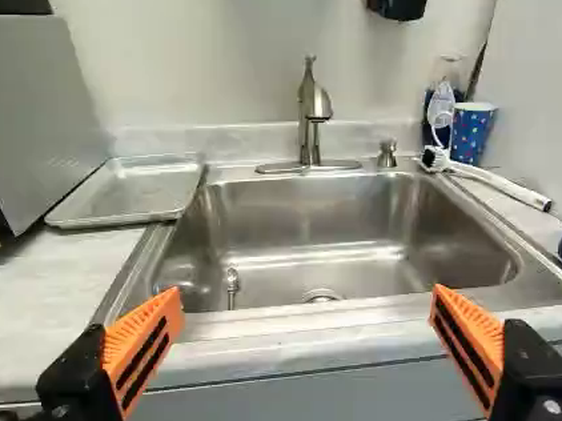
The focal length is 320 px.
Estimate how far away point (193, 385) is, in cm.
34.5
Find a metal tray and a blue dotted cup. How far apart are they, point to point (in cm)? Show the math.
Metal tray: at (136, 189), depth ≈ 69.6 cm
Blue dotted cup: at (473, 121), depth ≈ 69.4 cm
Offset across the image ≈ 75.3 cm
Depth offset = 69.6 − 69.4 = 0.2 cm
Straight-line distance = √(offset across the image² + depth offset²) = √(75.3² + 0.2²) = 75.3 cm
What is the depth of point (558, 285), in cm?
41.2
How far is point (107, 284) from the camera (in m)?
0.425
